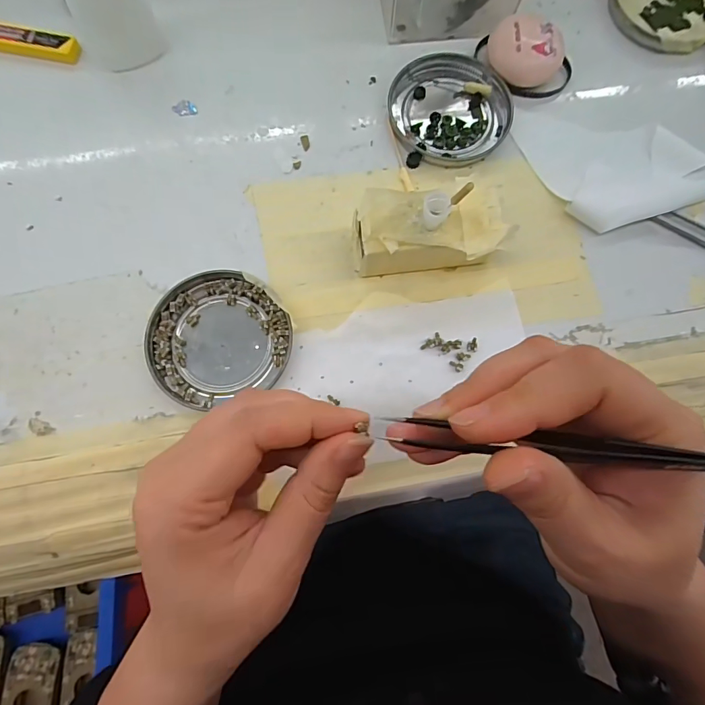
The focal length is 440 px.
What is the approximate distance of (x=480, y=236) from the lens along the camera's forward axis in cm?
23.6

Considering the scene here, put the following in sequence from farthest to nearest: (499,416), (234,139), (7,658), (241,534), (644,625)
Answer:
(7,658), (234,139), (644,625), (241,534), (499,416)

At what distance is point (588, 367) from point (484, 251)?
12.0 cm

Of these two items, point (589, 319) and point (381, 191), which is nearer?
point (381, 191)

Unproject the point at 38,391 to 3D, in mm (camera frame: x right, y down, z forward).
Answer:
(-177, 22, 245)

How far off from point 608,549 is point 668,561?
0.026 m

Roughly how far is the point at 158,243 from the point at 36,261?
0.238 feet

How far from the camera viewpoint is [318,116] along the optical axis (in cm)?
28.8

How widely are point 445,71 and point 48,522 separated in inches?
14.23

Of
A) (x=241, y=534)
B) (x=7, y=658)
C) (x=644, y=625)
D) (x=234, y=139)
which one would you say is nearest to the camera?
(x=241, y=534)

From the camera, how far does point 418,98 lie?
294mm

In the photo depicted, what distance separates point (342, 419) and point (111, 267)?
19.1cm

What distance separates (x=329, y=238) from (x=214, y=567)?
189 mm

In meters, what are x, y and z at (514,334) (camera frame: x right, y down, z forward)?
(0.097, -0.011, 0.260)

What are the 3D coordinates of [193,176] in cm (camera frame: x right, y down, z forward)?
(-10.1, -11.2, 27.6)

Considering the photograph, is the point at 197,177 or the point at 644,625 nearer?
the point at 644,625

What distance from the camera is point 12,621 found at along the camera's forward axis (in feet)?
1.524

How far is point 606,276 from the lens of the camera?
0.886 feet

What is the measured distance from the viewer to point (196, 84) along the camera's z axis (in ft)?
0.954

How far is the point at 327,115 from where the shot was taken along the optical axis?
11.34 inches

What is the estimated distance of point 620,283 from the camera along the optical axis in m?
0.270

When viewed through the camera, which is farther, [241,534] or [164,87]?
[164,87]

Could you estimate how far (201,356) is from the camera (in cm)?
25.1
